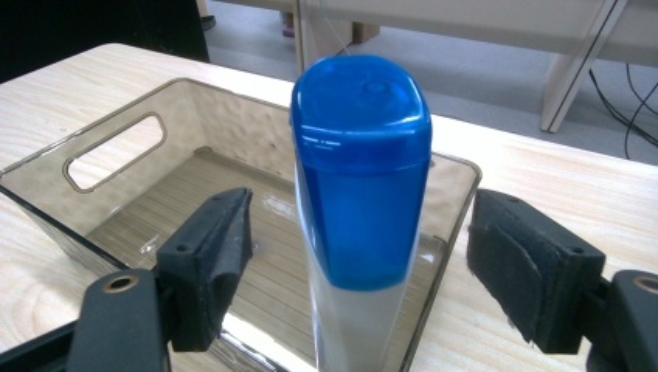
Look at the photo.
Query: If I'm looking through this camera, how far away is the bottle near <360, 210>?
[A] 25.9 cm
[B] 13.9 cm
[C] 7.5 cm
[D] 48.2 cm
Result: [C] 7.5 cm
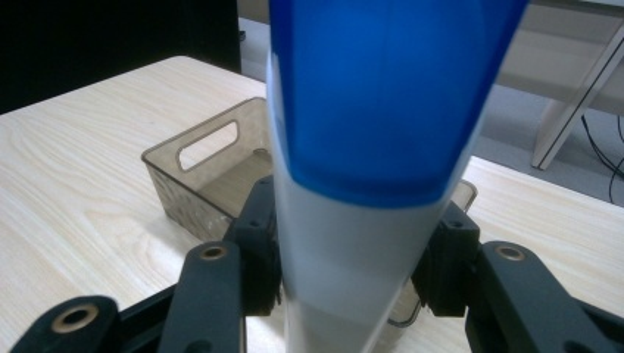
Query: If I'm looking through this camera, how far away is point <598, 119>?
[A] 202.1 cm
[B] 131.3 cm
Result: [A] 202.1 cm
